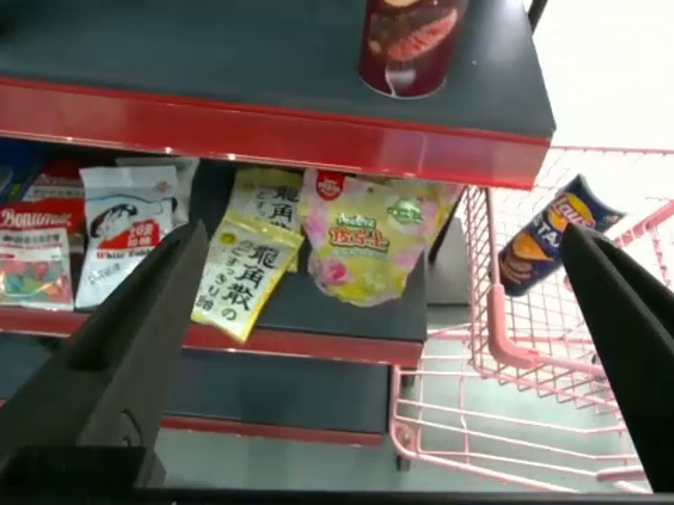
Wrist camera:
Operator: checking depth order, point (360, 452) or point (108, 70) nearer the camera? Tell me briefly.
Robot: Looks like point (108, 70).
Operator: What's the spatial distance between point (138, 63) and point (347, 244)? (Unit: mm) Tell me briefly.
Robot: Approximately 350 mm.
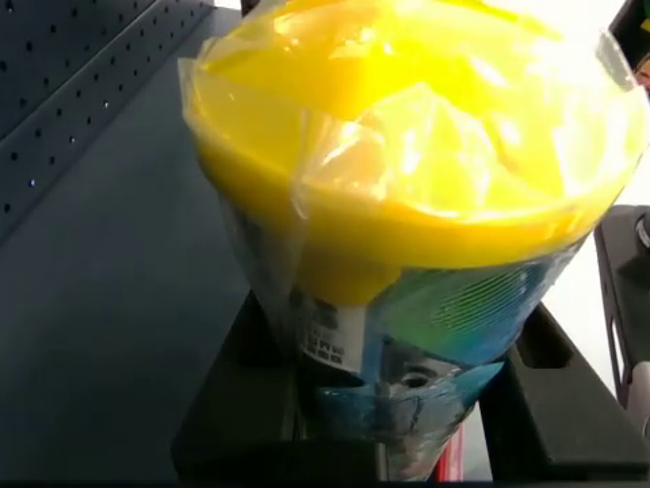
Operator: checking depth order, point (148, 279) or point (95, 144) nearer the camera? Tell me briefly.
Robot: Looks like point (148, 279).
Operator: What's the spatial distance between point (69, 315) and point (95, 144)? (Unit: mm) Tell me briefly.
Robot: Approximately 168 mm.
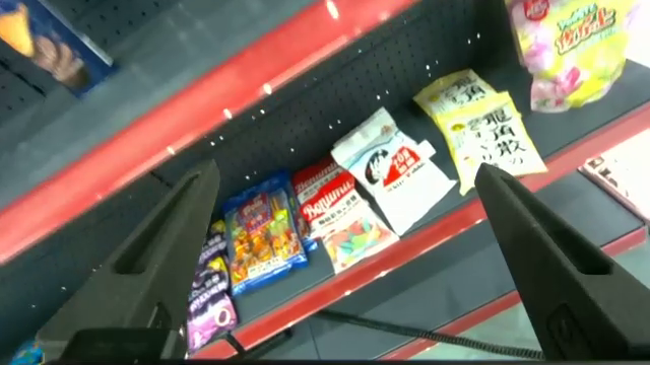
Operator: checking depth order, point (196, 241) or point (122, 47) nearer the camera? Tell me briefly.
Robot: Looks like point (196, 241).
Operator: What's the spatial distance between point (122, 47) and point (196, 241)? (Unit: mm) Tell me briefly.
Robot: Approximately 495 mm.
